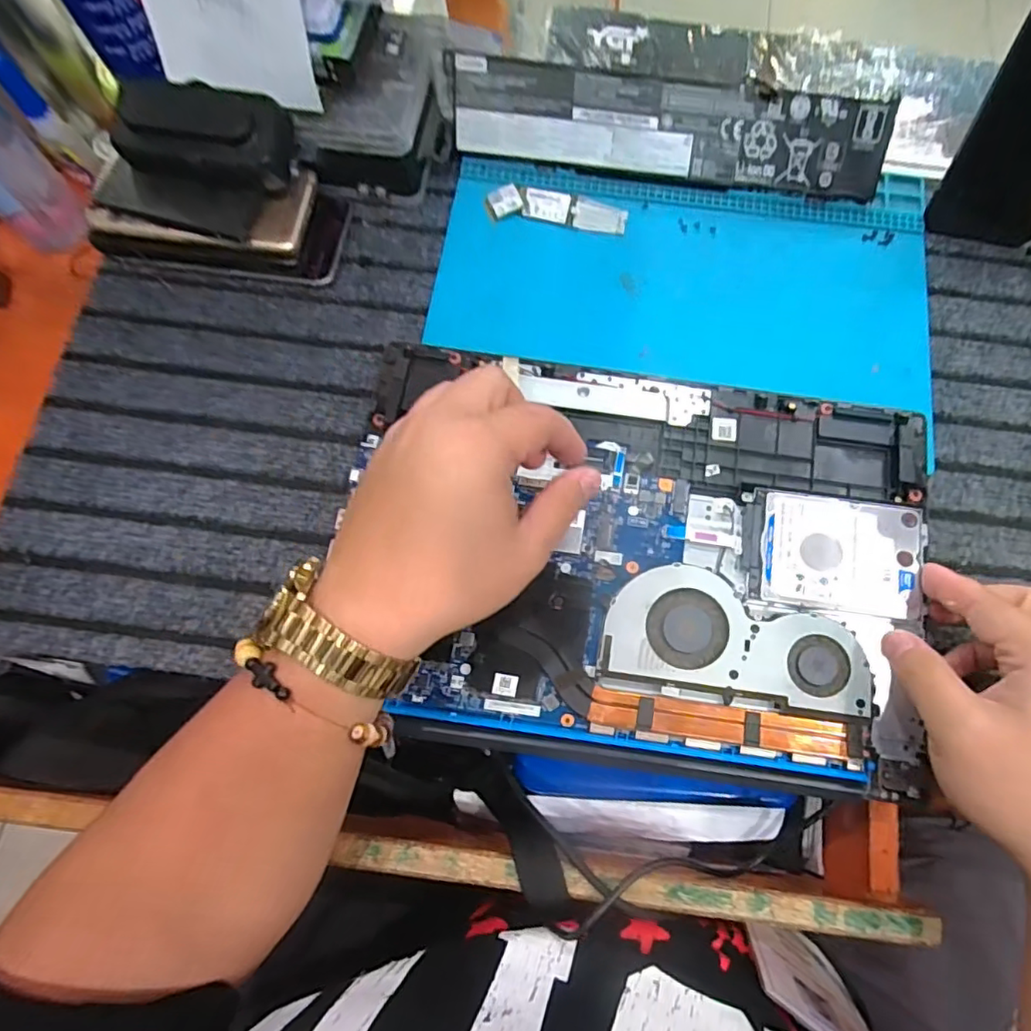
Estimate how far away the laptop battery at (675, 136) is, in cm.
42.5
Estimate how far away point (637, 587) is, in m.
0.35
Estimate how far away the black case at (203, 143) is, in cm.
38.2
